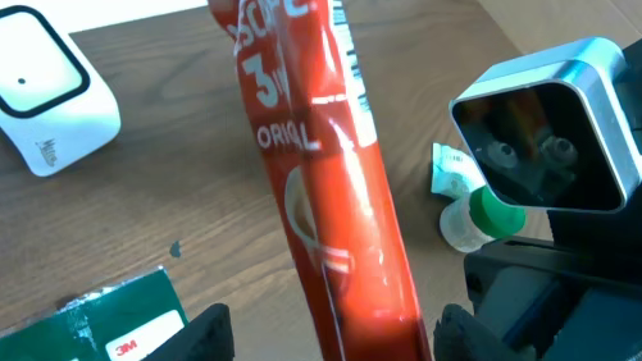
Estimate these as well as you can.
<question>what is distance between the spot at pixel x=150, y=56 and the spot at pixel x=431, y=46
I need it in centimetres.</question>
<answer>45.3 cm</answer>
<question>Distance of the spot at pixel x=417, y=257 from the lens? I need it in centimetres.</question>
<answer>50.7 cm</answer>
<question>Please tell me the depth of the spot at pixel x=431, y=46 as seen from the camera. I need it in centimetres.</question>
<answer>70.5 cm</answer>
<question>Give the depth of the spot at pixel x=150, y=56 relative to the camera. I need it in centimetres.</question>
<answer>48.1 cm</answer>
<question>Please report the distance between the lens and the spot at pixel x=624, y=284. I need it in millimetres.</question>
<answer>106 mm</answer>
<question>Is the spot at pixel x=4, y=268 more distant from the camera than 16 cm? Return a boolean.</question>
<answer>true</answer>
